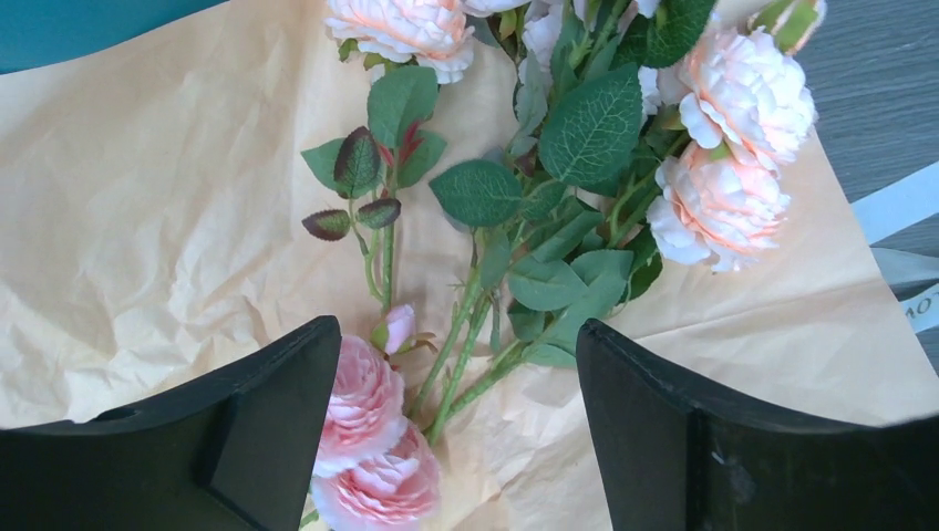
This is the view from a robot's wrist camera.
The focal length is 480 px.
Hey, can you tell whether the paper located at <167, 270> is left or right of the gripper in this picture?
left
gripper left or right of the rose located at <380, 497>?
right
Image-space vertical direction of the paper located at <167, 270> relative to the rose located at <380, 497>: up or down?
up
